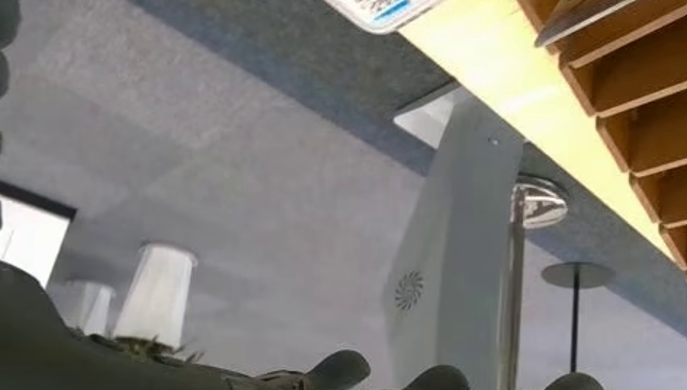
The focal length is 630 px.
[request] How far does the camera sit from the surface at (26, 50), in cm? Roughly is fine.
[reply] Approximately 172 cm.
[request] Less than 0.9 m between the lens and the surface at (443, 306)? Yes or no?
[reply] No.
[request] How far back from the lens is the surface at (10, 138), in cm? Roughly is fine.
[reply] Approximately 217 cm.
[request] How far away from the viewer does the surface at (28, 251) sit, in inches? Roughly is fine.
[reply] Approximately 98 in.
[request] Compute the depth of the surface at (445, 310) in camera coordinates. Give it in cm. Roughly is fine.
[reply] Approximately 129 cm.
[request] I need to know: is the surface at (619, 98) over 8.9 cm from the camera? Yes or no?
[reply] Yes.
